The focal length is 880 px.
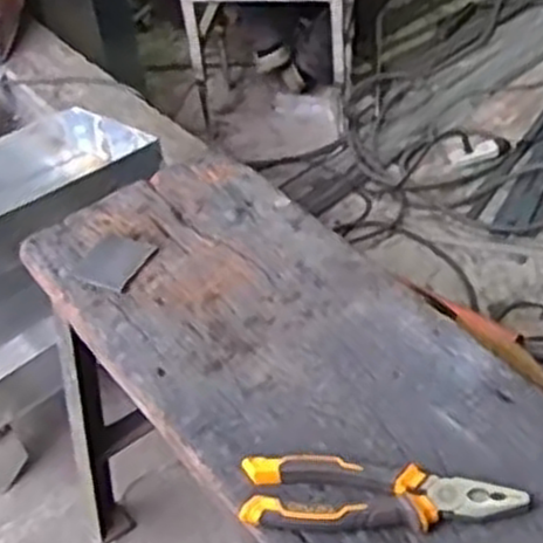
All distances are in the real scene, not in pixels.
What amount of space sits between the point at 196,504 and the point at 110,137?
1.745ft

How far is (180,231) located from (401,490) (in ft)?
1.24

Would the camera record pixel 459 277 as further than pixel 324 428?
Yes

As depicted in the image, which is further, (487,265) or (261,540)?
(487,265)

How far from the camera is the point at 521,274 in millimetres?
1763

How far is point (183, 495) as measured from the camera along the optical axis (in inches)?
43.56

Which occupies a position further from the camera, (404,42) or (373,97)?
(404,42)

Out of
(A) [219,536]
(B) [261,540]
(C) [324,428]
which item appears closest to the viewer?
(B) [261,540]

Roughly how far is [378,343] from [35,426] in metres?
0.67

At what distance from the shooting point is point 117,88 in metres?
1.65

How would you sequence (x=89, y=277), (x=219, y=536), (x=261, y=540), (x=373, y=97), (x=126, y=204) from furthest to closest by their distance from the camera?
(x=373, y=97) → (x=219, y=536) → (x=126, y=204) → (x=89, y=277) → (x=261, y=540)

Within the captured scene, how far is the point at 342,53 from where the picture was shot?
2.08 metres

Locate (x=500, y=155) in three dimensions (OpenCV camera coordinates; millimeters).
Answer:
(527, -267, 2037)

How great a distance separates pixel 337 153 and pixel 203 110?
1.312 ft

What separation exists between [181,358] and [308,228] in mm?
203

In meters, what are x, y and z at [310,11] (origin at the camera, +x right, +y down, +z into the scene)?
(0.097, -0.643, 2.208)

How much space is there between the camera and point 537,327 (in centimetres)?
162.2

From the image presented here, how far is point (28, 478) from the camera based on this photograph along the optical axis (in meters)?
1.15

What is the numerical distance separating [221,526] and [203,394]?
16.30 inches

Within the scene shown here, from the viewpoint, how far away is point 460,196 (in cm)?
195.7

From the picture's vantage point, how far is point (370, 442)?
2.164ft

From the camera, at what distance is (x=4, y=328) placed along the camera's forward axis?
4.302ft

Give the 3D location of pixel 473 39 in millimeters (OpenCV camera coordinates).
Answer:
(557, -640, 2458)
